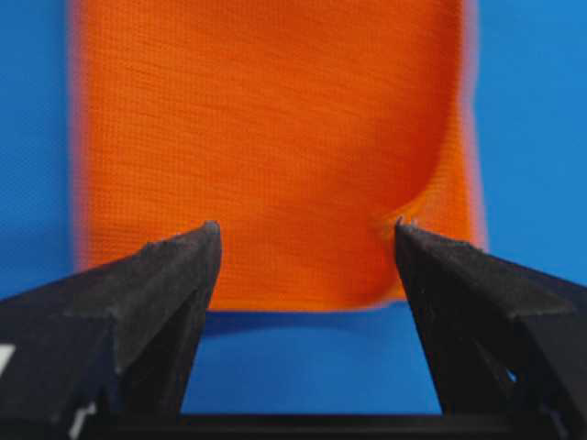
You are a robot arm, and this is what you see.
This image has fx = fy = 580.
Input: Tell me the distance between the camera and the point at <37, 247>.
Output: About 7.9 inches.
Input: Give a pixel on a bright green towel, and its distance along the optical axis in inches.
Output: Can't see any bright green towel.
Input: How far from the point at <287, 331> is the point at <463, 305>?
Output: About 3.9 inches.
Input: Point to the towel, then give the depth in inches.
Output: <265, 137>, 8.4 inches
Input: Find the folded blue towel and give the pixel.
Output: Not found.
